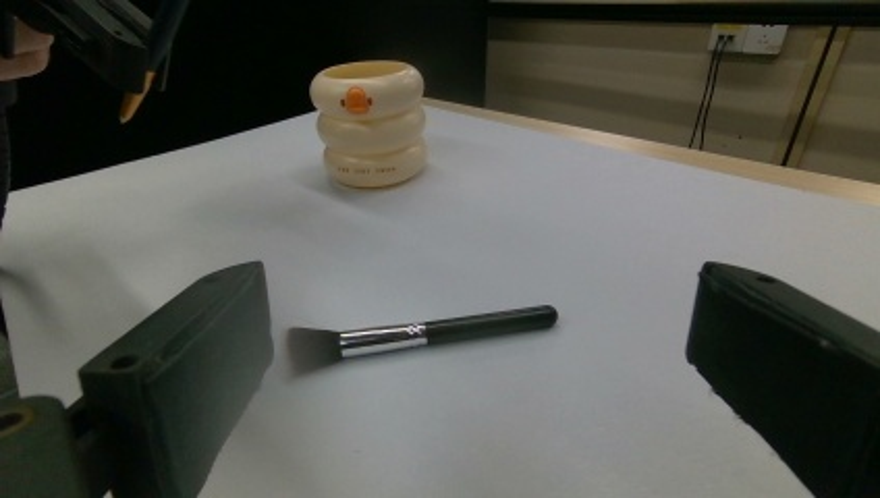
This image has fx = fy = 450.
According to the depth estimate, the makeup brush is 24.0 centimetres from the camera.
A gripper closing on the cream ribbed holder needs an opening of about 9.5 centimetres.
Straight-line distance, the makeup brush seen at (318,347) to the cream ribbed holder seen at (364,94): 21.6 centimetres.
